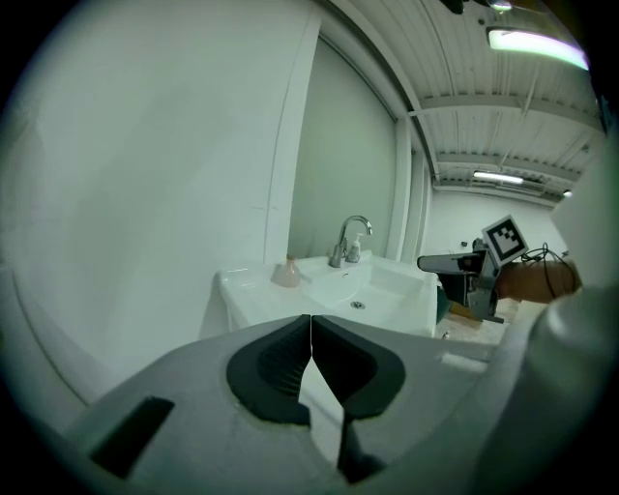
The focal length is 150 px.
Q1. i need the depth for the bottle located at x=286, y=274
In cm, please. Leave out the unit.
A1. 47.9

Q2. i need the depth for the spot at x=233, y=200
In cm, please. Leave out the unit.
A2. 40.1

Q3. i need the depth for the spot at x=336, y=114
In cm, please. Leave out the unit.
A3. 77.5

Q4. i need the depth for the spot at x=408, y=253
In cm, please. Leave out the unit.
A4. 234.7

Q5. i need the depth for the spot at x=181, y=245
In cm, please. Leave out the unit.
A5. 32.8

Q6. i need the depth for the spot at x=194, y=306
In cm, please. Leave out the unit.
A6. 37.1

